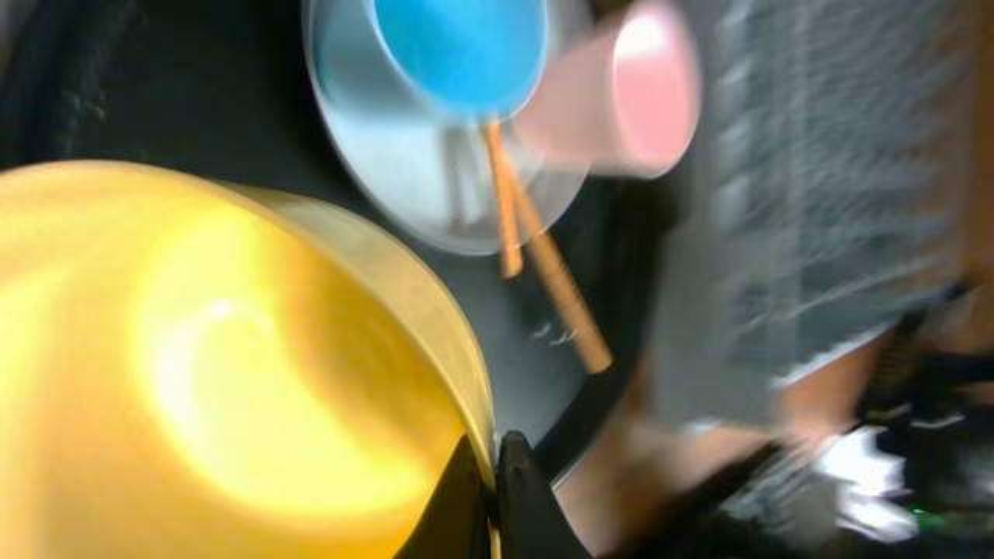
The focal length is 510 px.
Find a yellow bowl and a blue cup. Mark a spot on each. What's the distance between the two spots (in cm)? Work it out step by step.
Yellow bowl: at (246, 388), depth ≈ 14.1 cm
Blue cup: at (423, 59), depth ≈ 18.3 cm
Offset across the image ≈ 11.9 cm
Depth offset = 18.3 − 14.1 = 4.2 cm
Straight-line distance = √(offset across the image² + depth offset²) = √(11.9² + 4.2²) = 12.6 cm
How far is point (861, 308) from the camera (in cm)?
65.4
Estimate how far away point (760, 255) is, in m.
0.351
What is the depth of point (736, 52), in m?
0.356
